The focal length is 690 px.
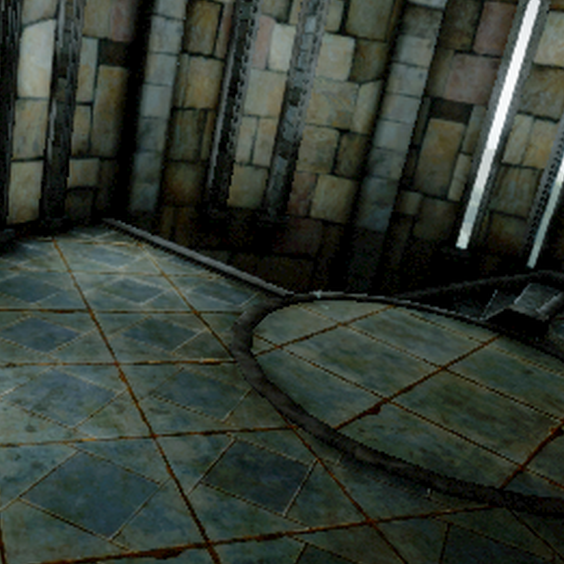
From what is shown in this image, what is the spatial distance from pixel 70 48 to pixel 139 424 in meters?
4.42

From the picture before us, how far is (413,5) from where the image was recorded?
8.99 metres

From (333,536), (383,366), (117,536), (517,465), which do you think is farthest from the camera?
(383,366)

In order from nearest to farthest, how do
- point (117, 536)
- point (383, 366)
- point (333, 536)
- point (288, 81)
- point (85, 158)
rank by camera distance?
point (117, 536), point (333, 536), point (383, 366), point (85, 158), point (288, 81)

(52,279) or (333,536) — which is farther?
(52,279)

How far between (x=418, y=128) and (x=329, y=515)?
6.87m

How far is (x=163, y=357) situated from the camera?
509 centimetres

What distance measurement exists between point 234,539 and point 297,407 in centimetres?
147

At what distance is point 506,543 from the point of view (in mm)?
3846

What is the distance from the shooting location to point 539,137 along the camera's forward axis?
30.4 feet

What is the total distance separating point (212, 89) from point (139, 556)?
6592 millimetres

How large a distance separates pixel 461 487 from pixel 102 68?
18.4 feet

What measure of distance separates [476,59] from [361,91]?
1496 mm

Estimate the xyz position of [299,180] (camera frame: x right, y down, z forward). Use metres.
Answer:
(0.21, -1.40, 9.60)

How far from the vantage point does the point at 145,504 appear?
346 centimetres

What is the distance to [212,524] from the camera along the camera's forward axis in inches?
135

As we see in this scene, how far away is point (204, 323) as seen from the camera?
5.88 meters

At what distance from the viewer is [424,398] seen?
17.6ft

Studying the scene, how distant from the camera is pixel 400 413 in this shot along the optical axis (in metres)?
5.04

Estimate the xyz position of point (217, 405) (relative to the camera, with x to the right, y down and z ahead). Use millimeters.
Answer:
(-446, 823, 4586)

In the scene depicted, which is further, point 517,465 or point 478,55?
point 478,55

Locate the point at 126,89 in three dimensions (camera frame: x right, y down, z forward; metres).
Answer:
(-1.78, -2.18, 7.73)

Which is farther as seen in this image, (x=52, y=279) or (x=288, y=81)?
(x=288, y=81)
